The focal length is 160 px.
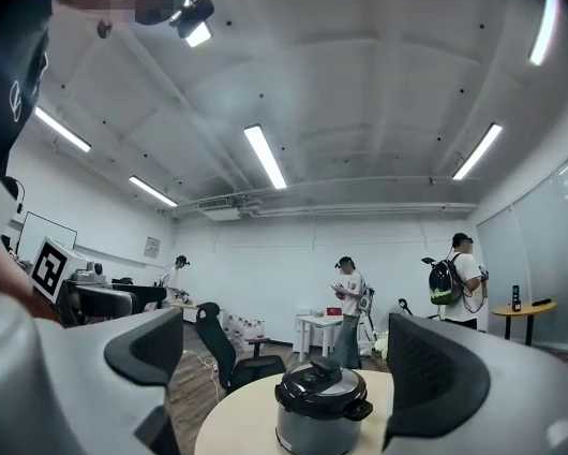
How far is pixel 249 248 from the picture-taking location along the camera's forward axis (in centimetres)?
389.3

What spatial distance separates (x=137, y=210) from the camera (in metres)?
3.539

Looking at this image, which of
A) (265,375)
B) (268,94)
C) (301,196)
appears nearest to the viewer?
(265,375)

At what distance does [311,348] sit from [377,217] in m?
3.126

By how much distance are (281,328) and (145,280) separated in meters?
3.974

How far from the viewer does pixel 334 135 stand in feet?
8.751

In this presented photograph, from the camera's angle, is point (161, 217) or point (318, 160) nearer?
point (318, 160)

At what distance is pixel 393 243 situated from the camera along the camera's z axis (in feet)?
10.014

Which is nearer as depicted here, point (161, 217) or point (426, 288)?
point (426, 288)

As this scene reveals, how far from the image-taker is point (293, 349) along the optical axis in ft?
8.208

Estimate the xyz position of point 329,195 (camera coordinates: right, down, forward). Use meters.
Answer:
(1.096, -0.769, 3.781)

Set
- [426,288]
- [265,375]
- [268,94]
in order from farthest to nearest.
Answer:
[426,288] → [268,94] → [265,375]

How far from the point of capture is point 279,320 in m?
2.996

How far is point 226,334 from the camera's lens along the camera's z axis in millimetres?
2999

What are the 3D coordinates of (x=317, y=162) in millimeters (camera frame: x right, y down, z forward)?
(720, -1391, 3299)

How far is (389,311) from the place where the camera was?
2553mm

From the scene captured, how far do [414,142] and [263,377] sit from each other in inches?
167.57

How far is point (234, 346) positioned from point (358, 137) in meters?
4.610

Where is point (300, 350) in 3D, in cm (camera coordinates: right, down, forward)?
(27.8, 198.8, 219.0)

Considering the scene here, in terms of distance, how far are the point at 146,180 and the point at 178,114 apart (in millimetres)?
2335

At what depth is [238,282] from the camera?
3569 mm

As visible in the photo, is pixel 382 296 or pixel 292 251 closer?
pixel 382 296

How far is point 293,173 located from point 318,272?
7.417ft
